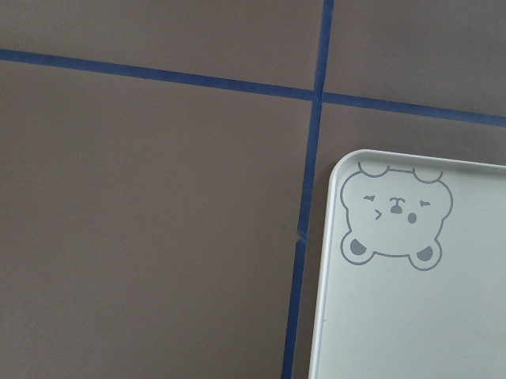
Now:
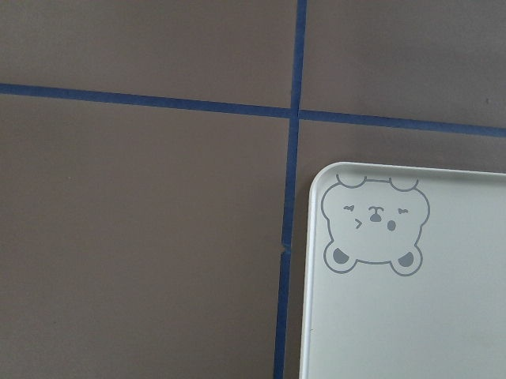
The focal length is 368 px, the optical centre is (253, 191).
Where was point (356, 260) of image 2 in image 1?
[374, 252]
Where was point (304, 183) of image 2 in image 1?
[324, 170]
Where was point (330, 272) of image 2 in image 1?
[346, 263]
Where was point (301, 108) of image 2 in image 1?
[325, 91]
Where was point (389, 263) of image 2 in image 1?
[407, 256]
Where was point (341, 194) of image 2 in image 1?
[362, 183]
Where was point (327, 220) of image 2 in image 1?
[346, 210]
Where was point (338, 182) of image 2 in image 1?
[360, 171]
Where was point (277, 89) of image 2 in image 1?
[301, 69]
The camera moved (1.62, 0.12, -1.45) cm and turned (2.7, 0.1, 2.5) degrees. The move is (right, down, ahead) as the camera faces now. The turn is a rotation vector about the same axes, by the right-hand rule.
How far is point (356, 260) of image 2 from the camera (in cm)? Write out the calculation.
In image 1: (374, 252)
Lens distortion: small
Without the rotation = (374, 252) rotated by (-2.7, -0.1, -2.5) degrees = (377, 265)
Parallax in x = 377 - 356 = 21 px
Pixels from centre = 377 - 253 = 124 px
Depth = (focal length * move right - pixels from centre * move ahead) / parallax = (368 * 1.62 - 124 * (-1.45)) / 21 = (596.16 - (-179.8)) / 21 = 775.96 / 21 = 37.0 cm
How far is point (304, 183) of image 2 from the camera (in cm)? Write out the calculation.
In image 1: (324, 170)
Lens distortion: small
Without the rotation = (324, 170) rotated by (-2.7, -0.1, -2.5) degrees = (323, 184)
Parallax in x = 323 - 304 = 19 px
Pixels from centre = 323 - 253 = 70 px
Depth = (focal length * move right - pixels from centre * move ahead) / parallax = (368 * 1.62 - 70 * (-1.45)) / 19 = (596.16 - (-101.5)) / 19 = 697.66 / 19 = 36.7 cm
